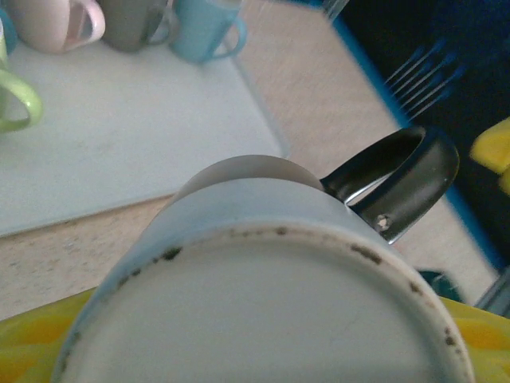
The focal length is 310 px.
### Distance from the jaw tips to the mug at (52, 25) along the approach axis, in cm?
27.6 centimeters

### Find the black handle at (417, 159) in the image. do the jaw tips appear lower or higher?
lower

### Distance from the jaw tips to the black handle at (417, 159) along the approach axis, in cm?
1.5 centimeters

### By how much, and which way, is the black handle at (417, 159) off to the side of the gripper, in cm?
right: 4.4 centimeters

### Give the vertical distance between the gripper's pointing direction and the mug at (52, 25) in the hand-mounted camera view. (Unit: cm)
up: 8.0 centimeters

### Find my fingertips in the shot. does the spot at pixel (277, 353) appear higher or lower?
lower

